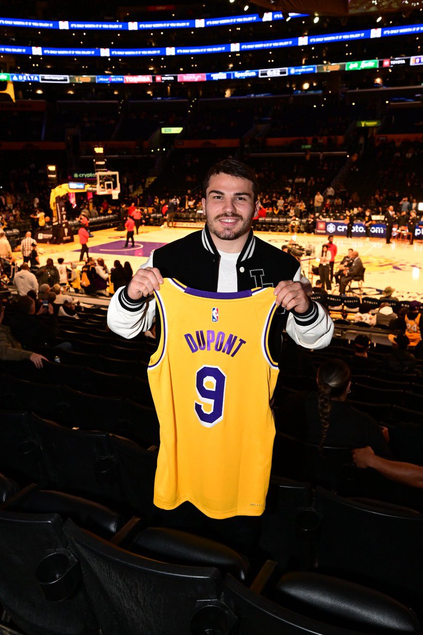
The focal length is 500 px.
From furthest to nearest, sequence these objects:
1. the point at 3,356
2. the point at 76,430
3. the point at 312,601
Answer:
the point at 3,356 → the point at 76,430 → the point at 312,601

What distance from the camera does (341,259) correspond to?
1912cm

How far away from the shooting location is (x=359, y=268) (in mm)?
13969

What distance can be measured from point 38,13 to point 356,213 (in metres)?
31.5

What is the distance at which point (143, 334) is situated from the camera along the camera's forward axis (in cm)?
912

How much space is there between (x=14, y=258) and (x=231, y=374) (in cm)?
2004

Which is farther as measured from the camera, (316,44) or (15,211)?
(316,44)

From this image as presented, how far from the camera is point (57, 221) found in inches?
1023

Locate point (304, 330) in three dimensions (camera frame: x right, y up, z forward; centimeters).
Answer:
(47, -7, 253)

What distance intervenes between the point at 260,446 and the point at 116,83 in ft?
153

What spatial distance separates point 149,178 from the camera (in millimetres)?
40688

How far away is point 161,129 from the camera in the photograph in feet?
147

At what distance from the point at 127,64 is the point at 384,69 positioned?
71.5ft

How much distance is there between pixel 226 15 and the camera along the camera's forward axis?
1516 inches

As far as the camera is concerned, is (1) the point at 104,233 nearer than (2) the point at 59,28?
Yes

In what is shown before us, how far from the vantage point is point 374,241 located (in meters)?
23.9

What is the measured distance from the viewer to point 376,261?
62.3ft

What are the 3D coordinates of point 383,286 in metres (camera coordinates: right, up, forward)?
(5.29, 0.97, 15.40)

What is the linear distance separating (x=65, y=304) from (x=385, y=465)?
9.23 meters

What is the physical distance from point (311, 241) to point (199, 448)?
877 inches

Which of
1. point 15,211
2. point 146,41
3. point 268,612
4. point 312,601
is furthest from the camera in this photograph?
point 146,41

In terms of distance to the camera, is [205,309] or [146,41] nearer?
[205,309]

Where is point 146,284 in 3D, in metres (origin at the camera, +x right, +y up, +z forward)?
(-0.32, 0.16, 2.44)
